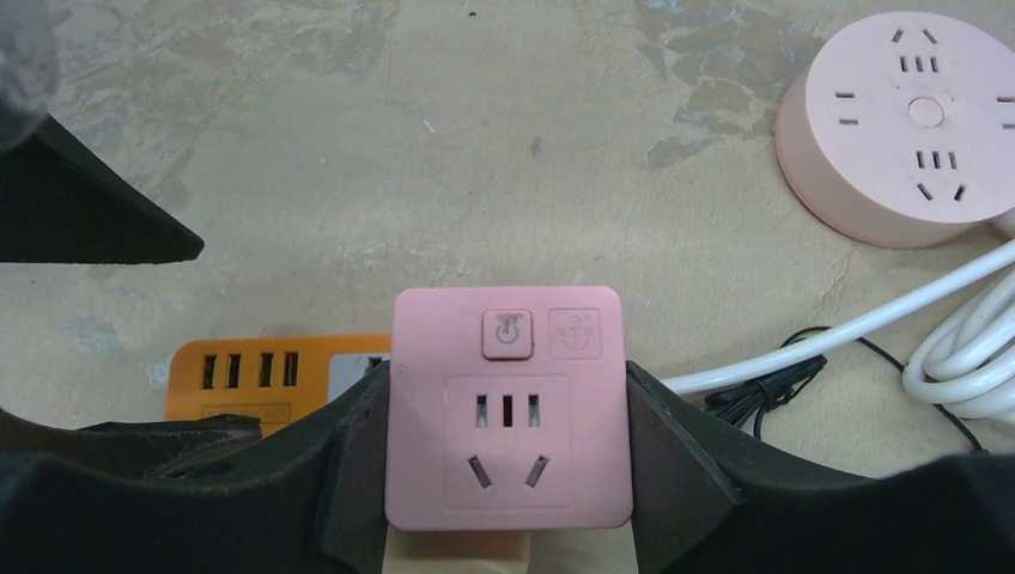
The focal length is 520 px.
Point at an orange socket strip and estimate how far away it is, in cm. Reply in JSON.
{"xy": [269, 379], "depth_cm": 19.2}
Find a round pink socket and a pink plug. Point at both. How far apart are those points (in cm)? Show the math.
Round pink socket: at (897, 113), depth ≈ 21.3 cm
Pink plug: at (509, 447), depth ≈ 12.3 cm
Difference in the image plane ≈ 19.4 cm
Depth difference = 21.3 - 12.3 = 9.0 cm
Distance = sqrt(difference in the image plane^2 + depth difference^2) = sqrt(19.4^2 + 9.0^2) = 21.4 cm
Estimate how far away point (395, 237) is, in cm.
23.8
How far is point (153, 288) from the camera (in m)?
0.236
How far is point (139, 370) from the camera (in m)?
0.225
